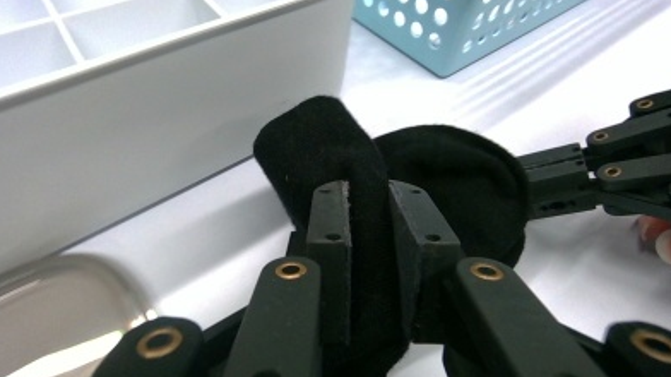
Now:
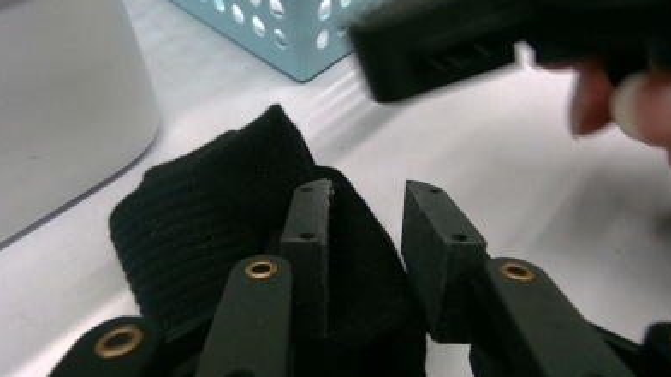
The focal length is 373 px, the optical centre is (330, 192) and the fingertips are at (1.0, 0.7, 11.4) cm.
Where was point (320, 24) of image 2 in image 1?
[470, 33]
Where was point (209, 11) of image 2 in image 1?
[371, 14]
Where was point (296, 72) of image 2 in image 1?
[440, 69]
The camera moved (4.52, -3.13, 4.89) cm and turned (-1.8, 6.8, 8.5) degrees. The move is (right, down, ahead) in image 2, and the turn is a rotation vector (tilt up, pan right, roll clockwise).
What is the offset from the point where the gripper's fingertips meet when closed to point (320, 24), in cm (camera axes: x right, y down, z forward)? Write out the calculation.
In image 1: (470, 33)
Lens distortion: small
With the camera's turn undone = (470, 33) rotated by (1.8, -6.8, -8.5) degrees = (398, 9)
Shift in x = 398 − 320 = 78 px
Pixels from centre = 398 − 330 = 68 px
Depth = (focal length × move right − pixels from centre × move ahead) ÷ shift = (373 × 4.52 − 68 × 4.89) ÷ 78 = (1685.96 − 332.52) ÷ 78 = 1353.44 ÷ 78 = 17.4 cm
Right of the camera = (x − centre x) × depth ÷ focal length = (320 − 330) × 17.4 ÷ 373 = -0.5 cm
Down from the camera = (y − centre y) × depth ÷ focal length = (24 − 192) × 17.4 ÷ 373 = -7.8 cm
From the fingertips = (right, down, depth) − fingertips = (-0.5, -7.8, 17.4) − (1.0, 0.7, 11.4) = (-1.5, -8.5, 6.0) cm
Would the fingertips close on that exact spot? no
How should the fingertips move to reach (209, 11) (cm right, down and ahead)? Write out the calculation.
In image 1: (371, 14)
Lens distortion: small
With the camera's turn undone = (371, 14) rotated by (1.8, -6.8, -8.5) degrees = (299, -1)
Shift in x = 299 − 209 = 90 px
Pixels from centre = 299 − 330 = -31 px
Depth = (focal length × move right − pixels from centre × move ahead) ÷ shift = (373 × 4.52 − (-31) × 4.89) ÷ 90 = (1685.96 − (-151.59)) ÷ 90 = 1837.55 ÷ 90 = 20.4 cm
Right of the camera = (x − centre x) × depth ÷ focal length = (209 − 330) × 20.4 ÷ 373 = -6.6 cm
Down from the camera = (y − centre y) × depth ÷ focal length = (11 − 192) × 20.4 ÷ 373 = -9.9 cm
From the fingertips = (right, down, depth) − fingertips = (-6.6, -9.9, 20.4) − (1.0, 0.7, 11.4) = (-7.6, -10.6, 9.0) cm
Would the fingertips close on that exact spot? no
